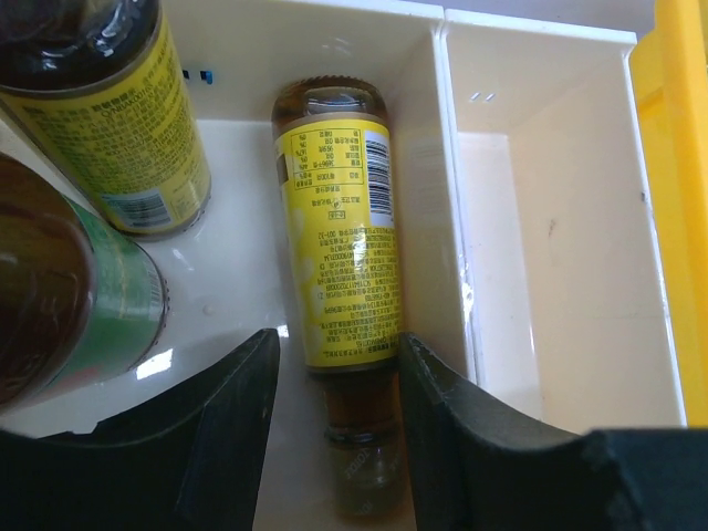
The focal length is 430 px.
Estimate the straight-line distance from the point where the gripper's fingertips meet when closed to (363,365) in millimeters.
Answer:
13

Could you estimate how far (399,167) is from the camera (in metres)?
0.159

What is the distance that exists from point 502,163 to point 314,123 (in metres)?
0.111

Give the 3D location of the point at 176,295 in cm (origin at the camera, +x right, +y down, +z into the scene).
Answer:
(-7.1, 1.0, 16.5)

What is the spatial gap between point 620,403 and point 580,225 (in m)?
0.074

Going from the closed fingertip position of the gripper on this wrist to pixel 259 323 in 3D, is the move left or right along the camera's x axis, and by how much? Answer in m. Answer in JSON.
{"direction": "left", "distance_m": 0.032}

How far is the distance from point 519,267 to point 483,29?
112 millimetres

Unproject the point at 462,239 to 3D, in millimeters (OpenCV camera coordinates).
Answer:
(30, -9, 128)

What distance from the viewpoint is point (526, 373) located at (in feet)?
0.676

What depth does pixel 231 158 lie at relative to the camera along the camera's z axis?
17.6 cm

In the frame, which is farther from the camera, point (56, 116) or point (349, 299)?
point (349, 299)

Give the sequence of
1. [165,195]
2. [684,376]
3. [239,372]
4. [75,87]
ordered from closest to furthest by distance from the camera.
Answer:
1. [75,87]
2. [239,372]
3. [165,195]
4. [684,376]

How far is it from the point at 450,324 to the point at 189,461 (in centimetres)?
8.4

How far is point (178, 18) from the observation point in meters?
0.117

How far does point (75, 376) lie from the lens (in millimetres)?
96

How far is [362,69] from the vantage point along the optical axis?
15.0cm

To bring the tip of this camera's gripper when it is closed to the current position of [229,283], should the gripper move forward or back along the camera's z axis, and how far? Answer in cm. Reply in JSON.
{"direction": "forward", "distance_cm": 2.2}

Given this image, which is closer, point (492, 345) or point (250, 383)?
point (250, 383)

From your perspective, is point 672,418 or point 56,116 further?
point 672,418

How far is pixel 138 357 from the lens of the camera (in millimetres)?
147

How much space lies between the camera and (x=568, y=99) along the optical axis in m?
0.178

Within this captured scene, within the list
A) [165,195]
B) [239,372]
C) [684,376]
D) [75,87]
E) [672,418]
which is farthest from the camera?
[684,376]

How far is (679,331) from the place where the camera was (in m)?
0.181

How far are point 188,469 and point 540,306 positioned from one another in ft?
0.587

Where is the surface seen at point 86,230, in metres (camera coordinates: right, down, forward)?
(-0.059, -0.008, 0.092)

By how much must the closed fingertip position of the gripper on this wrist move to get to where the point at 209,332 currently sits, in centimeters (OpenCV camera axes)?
(-5.0, 0.0, 1.8)

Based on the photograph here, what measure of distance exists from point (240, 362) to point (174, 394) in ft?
0.070
